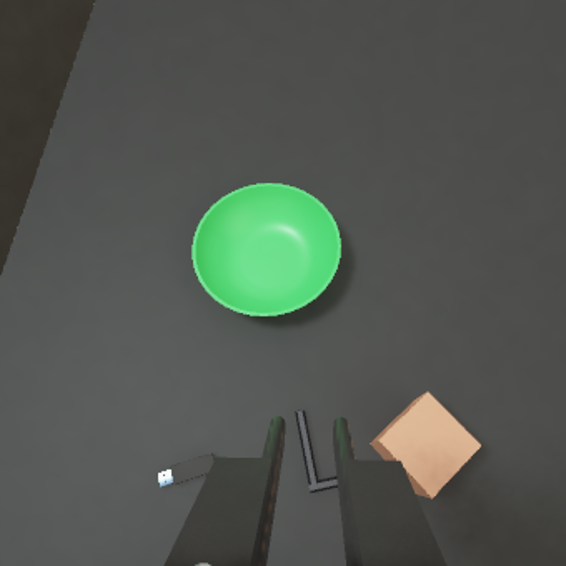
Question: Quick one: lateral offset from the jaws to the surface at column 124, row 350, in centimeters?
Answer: left 18.4 centimeters

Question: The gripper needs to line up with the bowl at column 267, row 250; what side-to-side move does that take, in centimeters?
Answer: left 4.7 centimeters

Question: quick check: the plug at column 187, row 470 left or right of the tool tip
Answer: left

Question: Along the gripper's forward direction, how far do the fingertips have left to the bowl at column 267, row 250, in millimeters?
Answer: 302 millimeters

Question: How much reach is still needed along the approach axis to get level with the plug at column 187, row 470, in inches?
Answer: 8.0 inches

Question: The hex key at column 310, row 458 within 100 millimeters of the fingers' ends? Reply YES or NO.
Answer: NO

